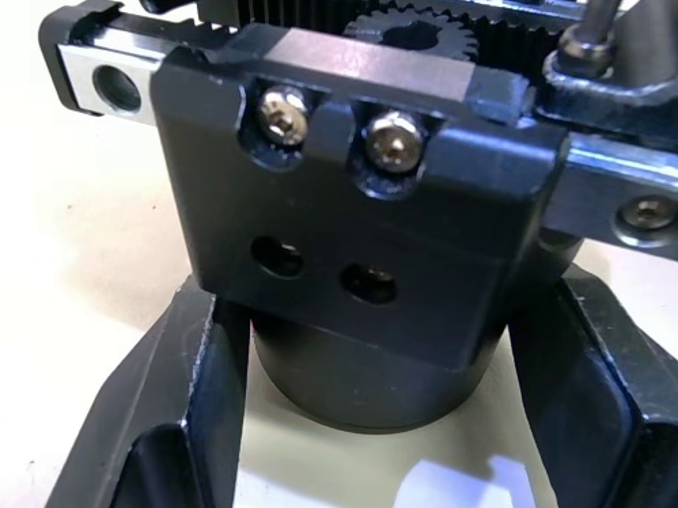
| greater camera distance (the spot at pixel (546, 277), the spot at pixel (75, 258)) | The spot at pixel (75, 258). |
| the spot at pixel (605, 410) depth (from camera) | 6 cm. |
| the spot at pixel (546, 277) ↔ the spot at pixel (75, 258) distance | 9 cm. |
| est. distance the spot at pixel (605, 410) to the spot at pixel (186, 42) | 7 cm. |
| the spot at pixel (349, 391) camera range | 8 cm. |
| the spot at pixel (186, 42) camera depth | 6 cm. |
| the spot at pixel (242, 476) camera distance | 9 cm. |
| viewer distance to the spot at pixel (394, 501) | 9 cm. |
